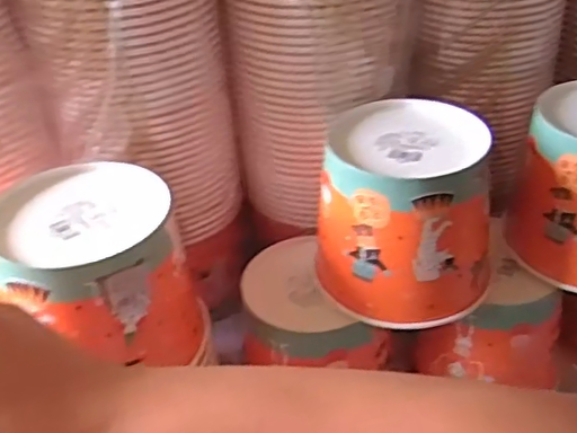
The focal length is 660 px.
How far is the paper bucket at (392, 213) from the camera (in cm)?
56.2
